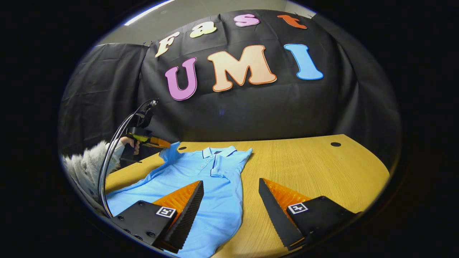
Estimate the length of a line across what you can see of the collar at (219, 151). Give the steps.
Physical size: about 16.9 cm
Edge pixels: (202, 153), (236, 150)
Apparent size = sqrt((236 - 202)^2 + (153 - 150)^2) = 34 px
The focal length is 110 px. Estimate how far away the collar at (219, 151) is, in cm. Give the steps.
Distance from the camera = focal length * physical size / apparent size = 110 * 16.9 / 34 = 54.7 cm
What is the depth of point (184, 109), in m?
0.731
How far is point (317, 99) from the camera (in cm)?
46.8
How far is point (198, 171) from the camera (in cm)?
38.6
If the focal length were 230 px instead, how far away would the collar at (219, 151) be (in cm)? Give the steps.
Distance from the camera = focal length * physical size / apparent size = 230 * 16.9 / 34 = 114.3 cm
